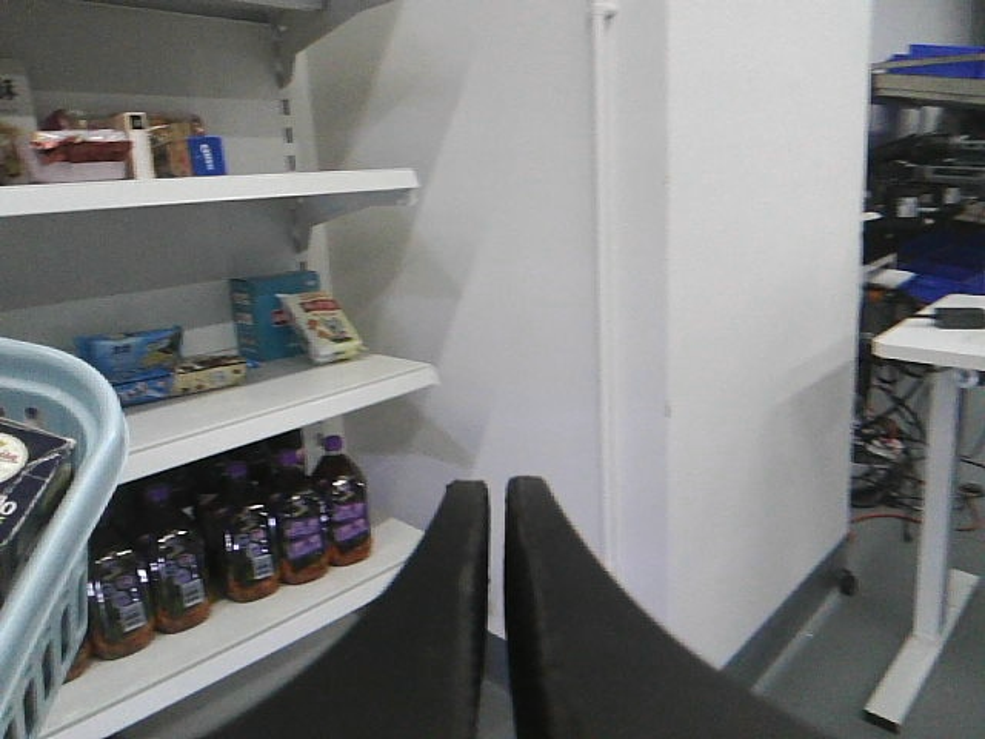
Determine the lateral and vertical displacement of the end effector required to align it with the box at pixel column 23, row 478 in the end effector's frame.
Left 153mm / down 62mm
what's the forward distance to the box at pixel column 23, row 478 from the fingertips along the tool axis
122mm
